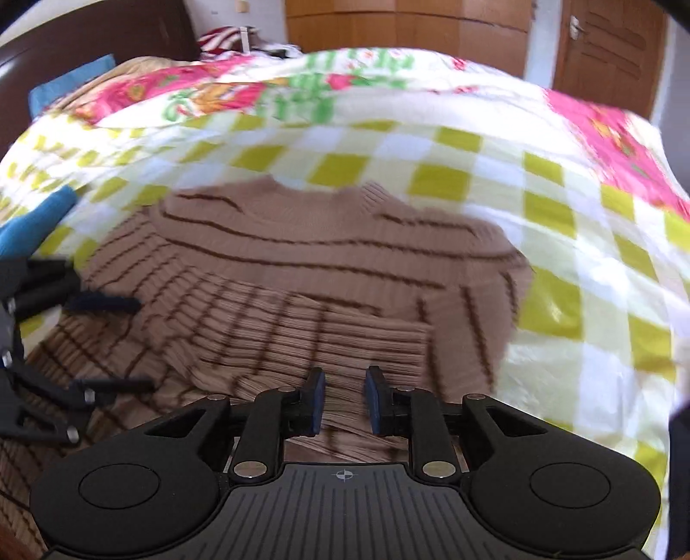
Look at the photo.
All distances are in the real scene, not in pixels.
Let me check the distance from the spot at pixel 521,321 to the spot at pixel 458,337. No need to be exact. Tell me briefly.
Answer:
The distance is about 57mm.
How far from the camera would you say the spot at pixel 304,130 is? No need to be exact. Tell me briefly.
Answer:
395mm or so.
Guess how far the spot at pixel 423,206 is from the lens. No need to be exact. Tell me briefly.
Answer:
262mm or so.
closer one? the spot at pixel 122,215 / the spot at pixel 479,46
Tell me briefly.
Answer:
I'd say the spot at pixel 122,215.
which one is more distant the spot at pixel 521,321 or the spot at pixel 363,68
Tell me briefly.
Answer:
I think the spot at pixel 363,68.
